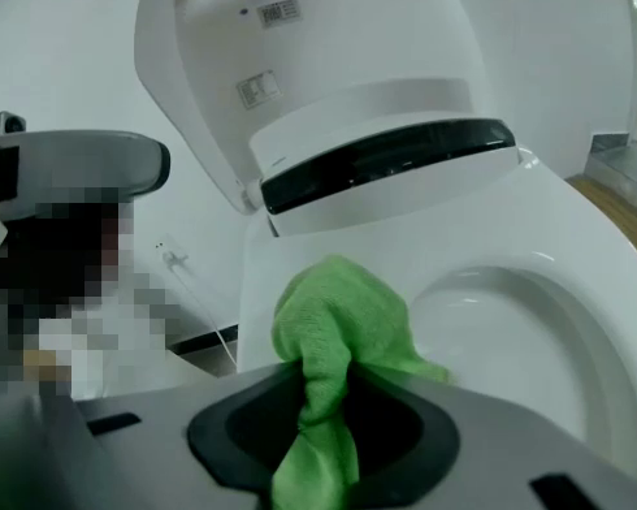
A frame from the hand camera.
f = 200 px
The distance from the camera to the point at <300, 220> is 18.1cm.
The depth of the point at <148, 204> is 36.3cm.
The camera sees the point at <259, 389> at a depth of 6.8cm.
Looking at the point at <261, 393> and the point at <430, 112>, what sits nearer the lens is the point at <261, 393>.
